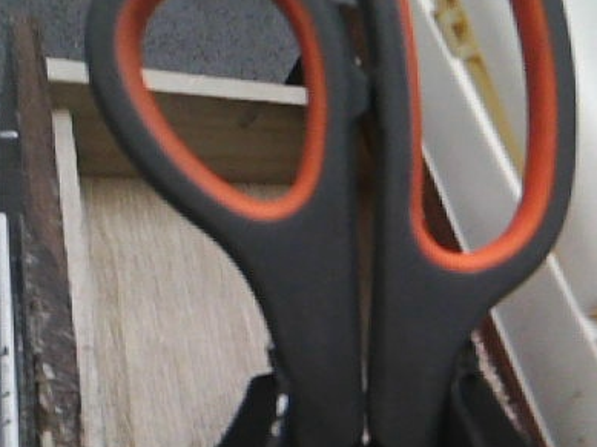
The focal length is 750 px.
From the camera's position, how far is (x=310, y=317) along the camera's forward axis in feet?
0.37

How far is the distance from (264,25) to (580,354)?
0.48 m

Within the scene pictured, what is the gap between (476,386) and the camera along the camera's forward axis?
0.11 m

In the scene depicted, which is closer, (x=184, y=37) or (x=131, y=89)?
(x=131, y=89)

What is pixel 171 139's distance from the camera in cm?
11.6

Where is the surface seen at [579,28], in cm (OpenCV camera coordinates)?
(7.5, -5.2, 19.6)

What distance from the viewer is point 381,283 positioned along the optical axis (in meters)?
0.11

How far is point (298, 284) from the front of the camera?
11.3cm

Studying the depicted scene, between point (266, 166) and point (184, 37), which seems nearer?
point (266, 166)

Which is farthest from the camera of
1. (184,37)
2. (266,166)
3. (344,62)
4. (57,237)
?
(184,37)

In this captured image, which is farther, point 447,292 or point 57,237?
point 57,237

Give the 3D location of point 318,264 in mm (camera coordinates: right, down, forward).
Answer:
(3, 6, 114)

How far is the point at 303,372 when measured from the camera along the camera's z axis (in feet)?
0.37

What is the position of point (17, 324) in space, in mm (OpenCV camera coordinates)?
(-67, 25, 189)

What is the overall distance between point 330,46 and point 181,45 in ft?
1.48

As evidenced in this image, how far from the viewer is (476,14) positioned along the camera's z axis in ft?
0.70

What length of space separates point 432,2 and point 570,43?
0.12m

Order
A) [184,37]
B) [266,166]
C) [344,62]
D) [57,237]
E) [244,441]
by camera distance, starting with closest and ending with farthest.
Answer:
[244,441] → [344,62] → [57,237] → [266,166] → [184,37]

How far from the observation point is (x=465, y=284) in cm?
11.3

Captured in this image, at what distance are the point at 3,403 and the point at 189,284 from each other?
0.313 feet

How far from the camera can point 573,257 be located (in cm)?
17.9

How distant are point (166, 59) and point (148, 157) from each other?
43.4cm

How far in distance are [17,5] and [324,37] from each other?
17.44 inches
